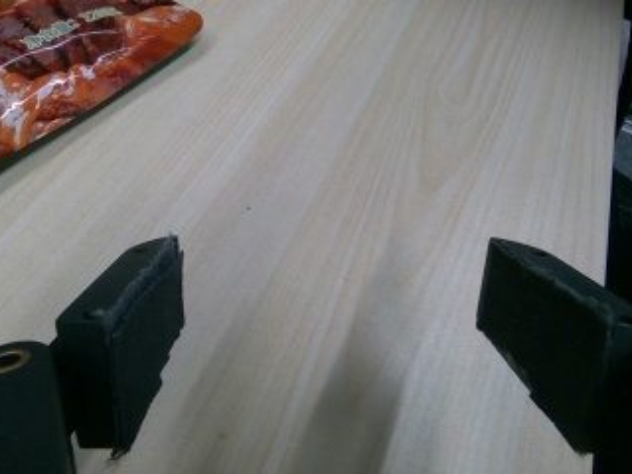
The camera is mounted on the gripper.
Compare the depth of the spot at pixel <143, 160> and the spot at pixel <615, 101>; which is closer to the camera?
spot at pixel <143, 160>
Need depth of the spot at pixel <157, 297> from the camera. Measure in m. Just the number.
0.078
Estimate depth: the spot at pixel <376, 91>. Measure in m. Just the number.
0.184
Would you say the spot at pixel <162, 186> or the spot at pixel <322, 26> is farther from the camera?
spot at pixel <322, 26>
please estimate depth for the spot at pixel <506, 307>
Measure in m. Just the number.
0.087
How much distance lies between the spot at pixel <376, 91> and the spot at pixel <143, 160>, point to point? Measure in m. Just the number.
0.100
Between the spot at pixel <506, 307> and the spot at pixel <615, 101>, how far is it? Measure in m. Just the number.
0.175
